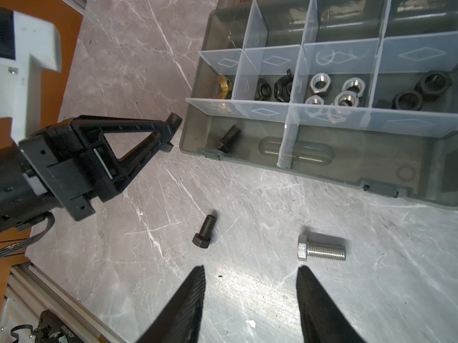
Suppose the loose black screw seen at 203,230 is pushed on its left side, camera view. Does it slide toward the silver screw seen at 323,251? -> Yes.
If you push the silver screw seen at 323,251 toward the centre of the photo, on which side of it are you, right or left? -> Right.
